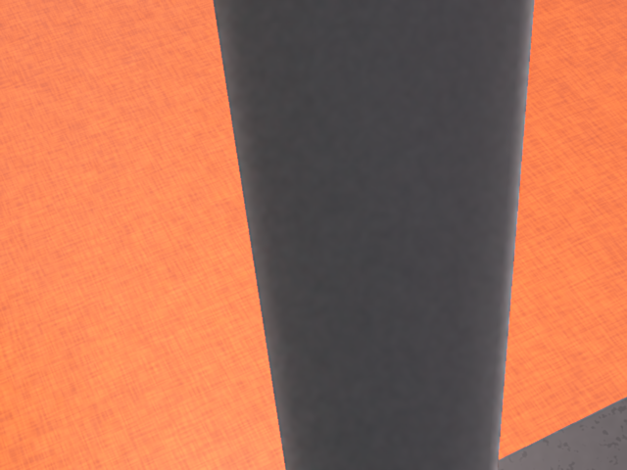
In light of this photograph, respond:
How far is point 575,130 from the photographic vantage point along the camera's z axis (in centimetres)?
196.8

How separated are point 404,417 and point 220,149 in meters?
1.648

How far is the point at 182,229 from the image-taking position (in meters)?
1.820

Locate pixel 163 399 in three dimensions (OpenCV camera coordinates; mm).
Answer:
(-234, 256, 1606)

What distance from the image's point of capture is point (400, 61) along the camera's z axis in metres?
0.234

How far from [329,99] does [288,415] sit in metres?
0.143

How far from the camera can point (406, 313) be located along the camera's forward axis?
0.289 m

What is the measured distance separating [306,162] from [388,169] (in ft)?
0.069

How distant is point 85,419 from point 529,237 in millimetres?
811

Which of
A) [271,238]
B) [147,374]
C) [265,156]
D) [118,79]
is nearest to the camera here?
[265,156]

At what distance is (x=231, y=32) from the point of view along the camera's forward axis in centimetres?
25.3

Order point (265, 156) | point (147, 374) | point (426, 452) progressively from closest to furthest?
1. point (265, 156)
2. point (426, 452)
3. point (147, 374)

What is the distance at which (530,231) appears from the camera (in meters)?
1.813

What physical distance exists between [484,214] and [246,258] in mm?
1509

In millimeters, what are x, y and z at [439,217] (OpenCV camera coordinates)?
(33, -4, 269)

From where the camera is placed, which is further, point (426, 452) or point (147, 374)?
point (147, 374)

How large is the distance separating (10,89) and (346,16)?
193.3 cm

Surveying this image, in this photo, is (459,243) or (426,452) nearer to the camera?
(459,243)

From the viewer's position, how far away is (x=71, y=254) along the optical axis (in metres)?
1.786

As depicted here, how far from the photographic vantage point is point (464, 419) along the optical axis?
1.095ft

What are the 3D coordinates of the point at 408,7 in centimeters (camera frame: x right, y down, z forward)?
(2.1, -5.0, 22.5)

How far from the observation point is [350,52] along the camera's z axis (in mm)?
233

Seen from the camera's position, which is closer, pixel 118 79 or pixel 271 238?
pixel 271 238
